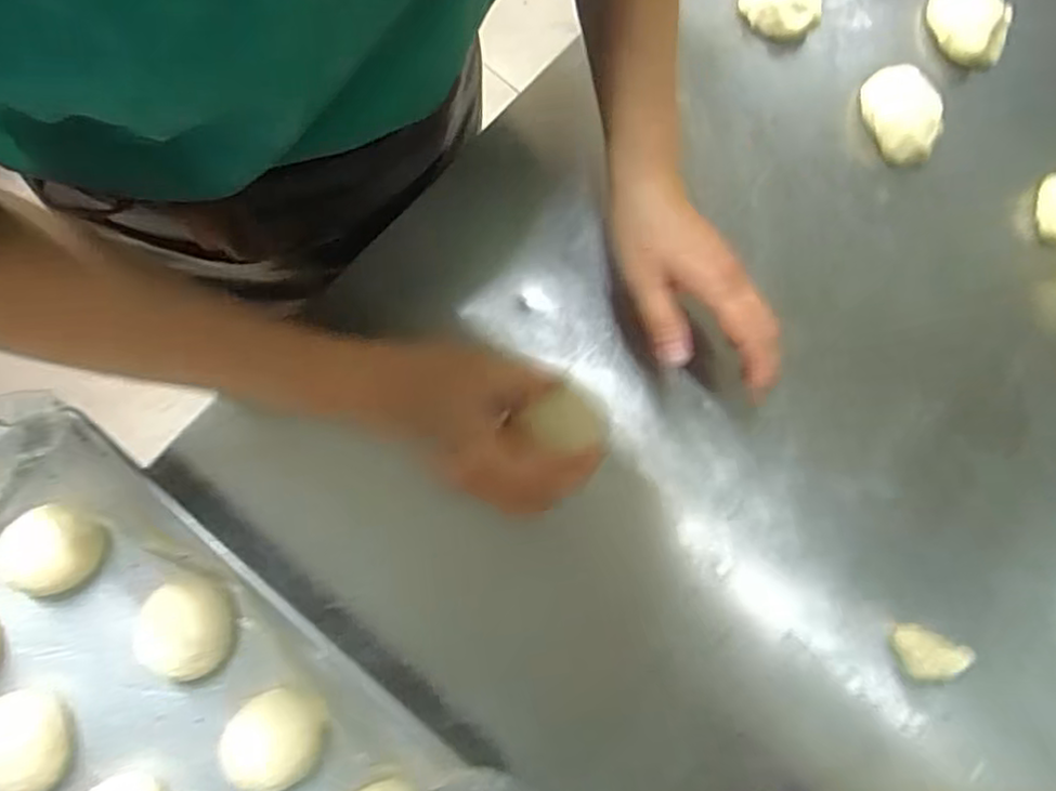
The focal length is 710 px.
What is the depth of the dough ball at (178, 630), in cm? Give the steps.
Opposite edges: (185, 576), (185, 684)
True size ~ 6.8 cm
Size in pixels = 684 - 576 = 108 px
Depth = focal length * true size / size in pixels = 710 * 6.8 / 108 = 44.7 cm
